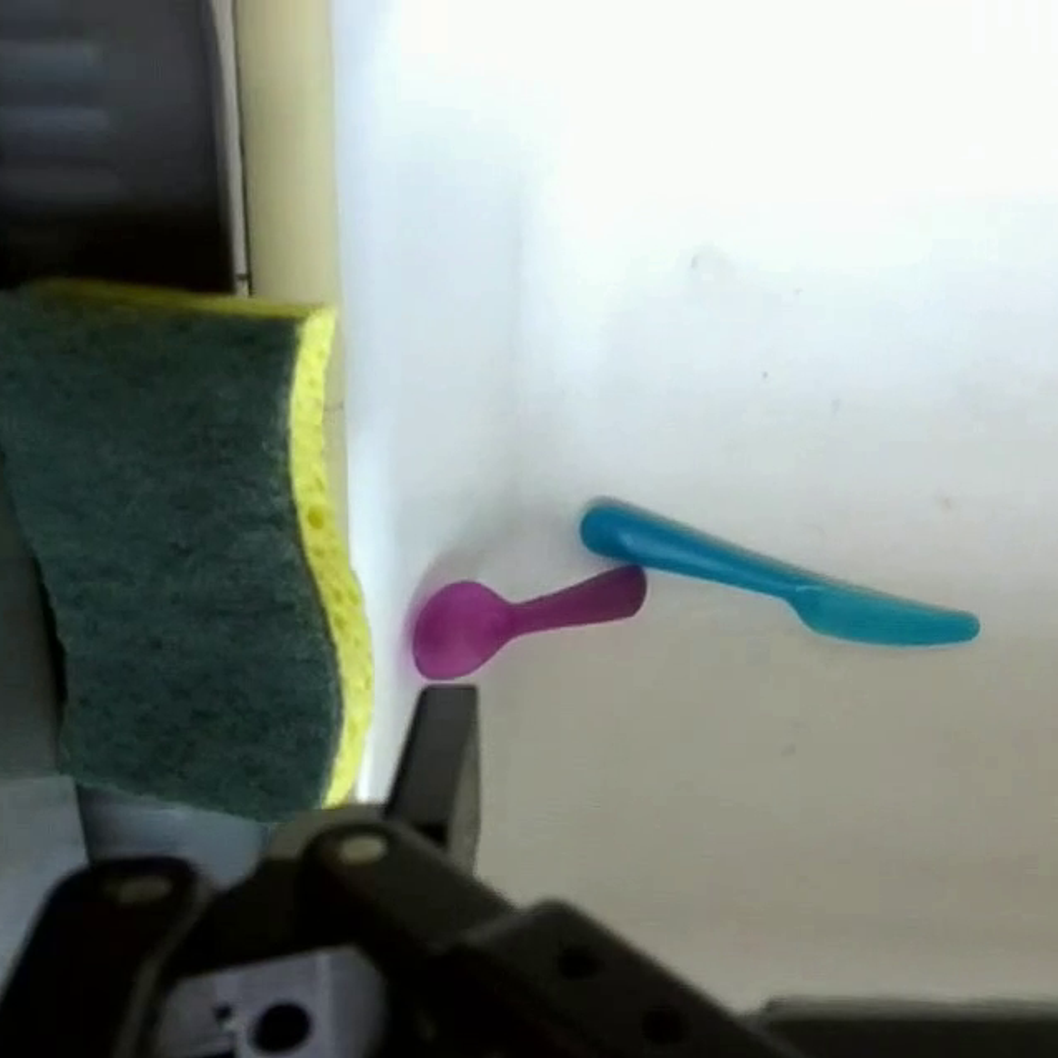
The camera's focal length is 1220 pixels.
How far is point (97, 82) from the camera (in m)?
0.256
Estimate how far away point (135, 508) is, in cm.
26.0
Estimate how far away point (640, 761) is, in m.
0.540
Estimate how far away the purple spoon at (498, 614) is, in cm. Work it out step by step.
True size: about 10.1 cm
Endpoints: (414, 645), (636, 565)
Size in pixels = sqrt((636 - 414)^2 + (645 - 565)^2) = 236 px
Depth = focal length * true size / size in pixels = 1220 * 10.1 / 236 = 52.2 cm
